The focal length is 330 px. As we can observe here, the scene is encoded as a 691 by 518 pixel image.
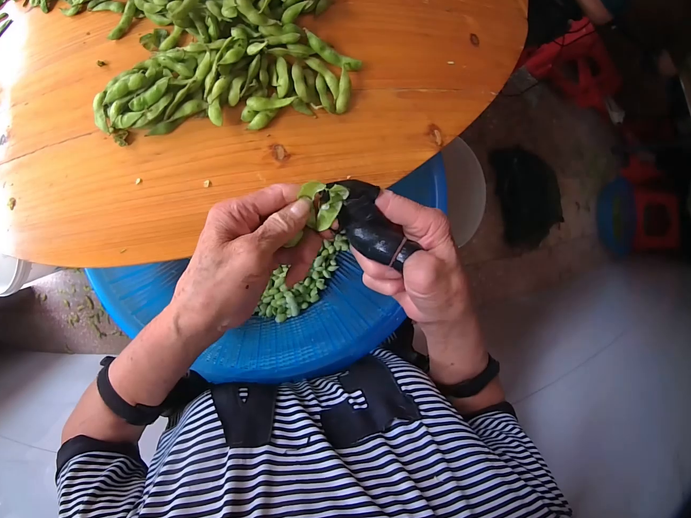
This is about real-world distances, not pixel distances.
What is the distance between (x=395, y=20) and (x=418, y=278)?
269 millimetres

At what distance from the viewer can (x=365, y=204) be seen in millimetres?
227

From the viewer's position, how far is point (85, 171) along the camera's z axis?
0.749 feet

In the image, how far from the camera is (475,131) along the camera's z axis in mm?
1142

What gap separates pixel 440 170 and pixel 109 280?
0.389 meters

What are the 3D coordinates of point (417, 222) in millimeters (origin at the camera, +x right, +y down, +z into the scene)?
(55, -26, 238)

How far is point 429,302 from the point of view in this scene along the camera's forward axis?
0.229 m

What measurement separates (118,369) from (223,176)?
0.632 feet

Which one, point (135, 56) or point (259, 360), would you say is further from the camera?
point (259, 360)

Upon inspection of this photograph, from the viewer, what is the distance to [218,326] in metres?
0.211

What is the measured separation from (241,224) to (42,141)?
0.844 feet

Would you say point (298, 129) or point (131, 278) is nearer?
point (298, 129)

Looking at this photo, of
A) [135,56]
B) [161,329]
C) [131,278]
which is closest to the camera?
[161,329]

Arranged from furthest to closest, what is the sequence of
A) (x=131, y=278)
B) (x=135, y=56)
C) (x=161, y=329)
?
1. (x=131, y=278)
2. (x=135, y=56)
3. (x=161, y=329)

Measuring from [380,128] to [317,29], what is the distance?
0.119m

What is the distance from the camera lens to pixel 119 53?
0.218m

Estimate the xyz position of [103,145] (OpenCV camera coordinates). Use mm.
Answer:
(-224, -107, 232)

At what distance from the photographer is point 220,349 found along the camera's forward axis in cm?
34.9

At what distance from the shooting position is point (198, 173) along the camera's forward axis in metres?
0.257

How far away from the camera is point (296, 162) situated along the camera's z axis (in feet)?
0.913

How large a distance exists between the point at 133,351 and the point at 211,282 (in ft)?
0.317

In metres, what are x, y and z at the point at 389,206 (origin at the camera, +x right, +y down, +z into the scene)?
(0.033, -0.037, 0.233)
